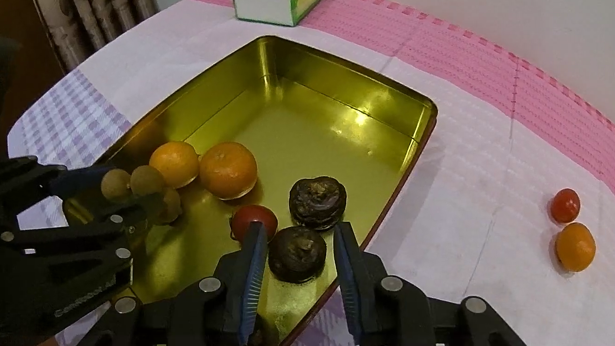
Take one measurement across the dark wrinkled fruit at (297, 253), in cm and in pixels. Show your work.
Physical size ~ 3.6 cm
Edges: (295, 284), (299, 225)
Apparent size = sqrt((299 - 295)**2 + (284 - 225)**2) = 59 px
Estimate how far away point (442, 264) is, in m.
0.17
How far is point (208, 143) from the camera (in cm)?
23.6
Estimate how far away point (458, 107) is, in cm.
25.6
